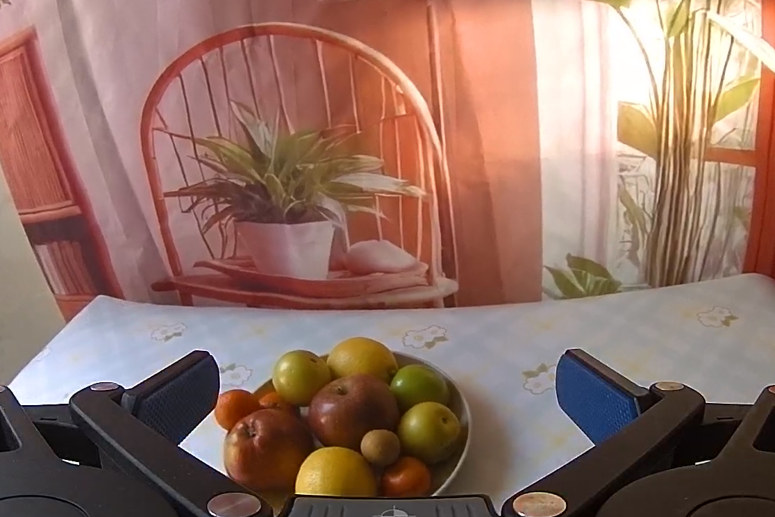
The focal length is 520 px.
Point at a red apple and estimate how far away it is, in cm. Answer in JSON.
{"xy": [351, 406], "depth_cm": 35.3}
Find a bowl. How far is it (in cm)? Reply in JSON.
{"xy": [444, 472], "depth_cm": 33.6}
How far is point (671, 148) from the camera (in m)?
0.534
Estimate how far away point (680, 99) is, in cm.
50.4
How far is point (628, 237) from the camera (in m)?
0.598
